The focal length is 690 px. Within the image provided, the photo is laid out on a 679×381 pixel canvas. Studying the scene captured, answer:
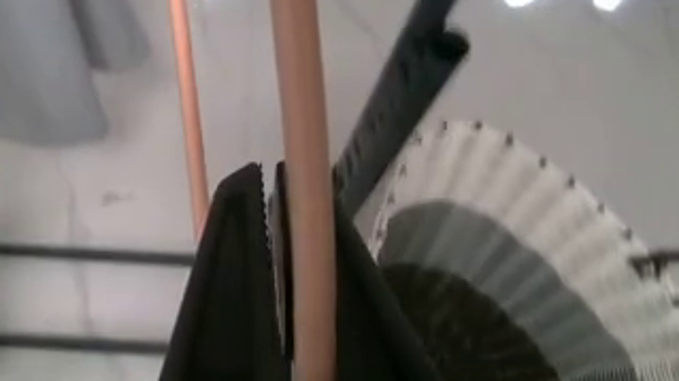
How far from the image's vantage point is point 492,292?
994 millimetres

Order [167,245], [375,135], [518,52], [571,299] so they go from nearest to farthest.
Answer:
[375,135]
[571,299]
[167,245]
[518,52]

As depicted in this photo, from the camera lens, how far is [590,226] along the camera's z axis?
2.538 feet

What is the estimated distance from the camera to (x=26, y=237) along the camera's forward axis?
1052mm

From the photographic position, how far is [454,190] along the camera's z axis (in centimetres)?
86.5

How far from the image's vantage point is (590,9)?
1.493 m

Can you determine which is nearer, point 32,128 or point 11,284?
point 32,128

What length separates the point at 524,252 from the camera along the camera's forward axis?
2.923ft

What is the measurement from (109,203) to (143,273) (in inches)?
5.34

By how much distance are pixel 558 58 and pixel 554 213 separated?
0.705 m

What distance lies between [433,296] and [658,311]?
337 millimetres

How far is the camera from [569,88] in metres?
1.405

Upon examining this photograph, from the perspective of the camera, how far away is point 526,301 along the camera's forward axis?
3.108 feet

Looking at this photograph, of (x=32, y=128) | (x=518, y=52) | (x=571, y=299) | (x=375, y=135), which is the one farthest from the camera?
(x=518, y=52)

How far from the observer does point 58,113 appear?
0.703 metres

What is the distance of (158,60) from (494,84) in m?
0.633

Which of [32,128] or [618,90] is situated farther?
[618,90]

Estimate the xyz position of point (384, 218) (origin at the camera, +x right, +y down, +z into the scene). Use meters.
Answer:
(0.040, 0.026, 0.692)

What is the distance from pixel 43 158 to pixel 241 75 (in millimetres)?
384

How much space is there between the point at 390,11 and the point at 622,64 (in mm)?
470

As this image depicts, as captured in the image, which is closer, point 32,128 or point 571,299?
point 32,128

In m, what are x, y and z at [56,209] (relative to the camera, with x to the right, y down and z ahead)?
(-0.472, 0.030, 1.082)

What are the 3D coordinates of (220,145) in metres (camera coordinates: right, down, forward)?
(-0.211, -0.080, 1.187)
